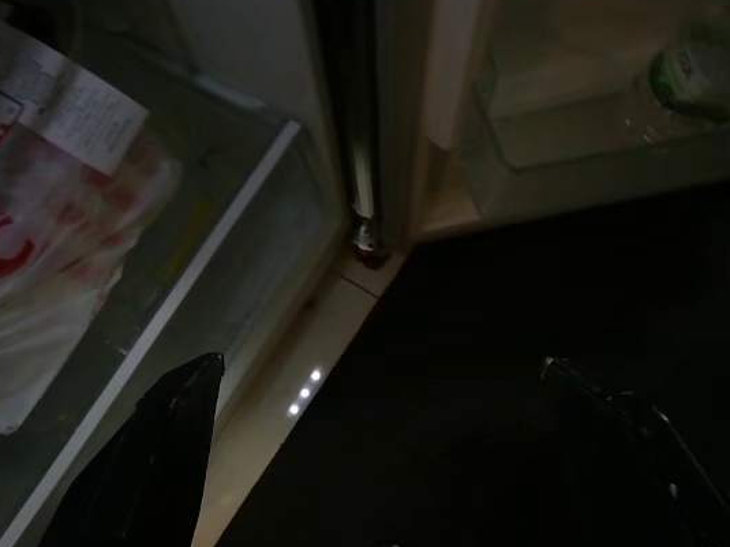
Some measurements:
lens-to-spot at x=101, y=218 distance	0.404m.
range the spot at x=167, y=26 to the spot at x=249, y=394	0.468m.
farther-by the spot at x=249, y=394 vs the spot at x=167, y=26	0.292m.
Euclidean the spot at x=386, y=12–the spot at x=37, y=373	0.347m.
the spot at x=37, y=373 distance to camera	0.400m.
